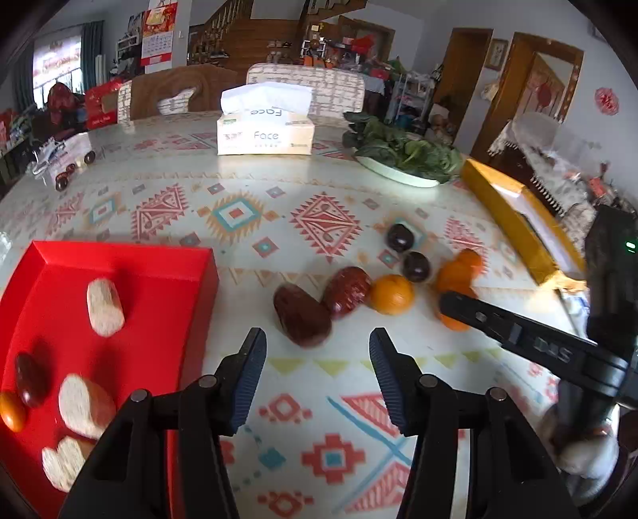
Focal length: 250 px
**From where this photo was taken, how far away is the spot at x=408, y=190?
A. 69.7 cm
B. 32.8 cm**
B

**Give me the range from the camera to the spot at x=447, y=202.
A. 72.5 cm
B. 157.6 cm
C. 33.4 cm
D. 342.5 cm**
C

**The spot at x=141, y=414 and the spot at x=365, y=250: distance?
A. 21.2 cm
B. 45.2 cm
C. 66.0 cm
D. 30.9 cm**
A

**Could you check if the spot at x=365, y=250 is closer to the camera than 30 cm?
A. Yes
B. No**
A

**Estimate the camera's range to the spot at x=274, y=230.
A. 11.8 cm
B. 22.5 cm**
B

